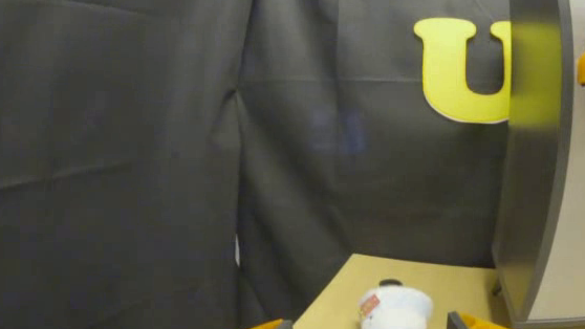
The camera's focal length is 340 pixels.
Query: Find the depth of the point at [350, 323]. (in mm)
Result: 635 millimeters, roughly.
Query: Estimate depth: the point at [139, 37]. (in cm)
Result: Roughly 74.2 centimeters.
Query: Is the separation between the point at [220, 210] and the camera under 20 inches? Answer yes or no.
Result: No.
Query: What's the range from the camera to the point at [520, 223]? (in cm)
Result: Around 47.8 centimeters.
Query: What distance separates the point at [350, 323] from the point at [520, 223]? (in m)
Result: Roughly 0.417 meters.
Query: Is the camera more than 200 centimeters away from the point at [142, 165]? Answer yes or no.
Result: No.
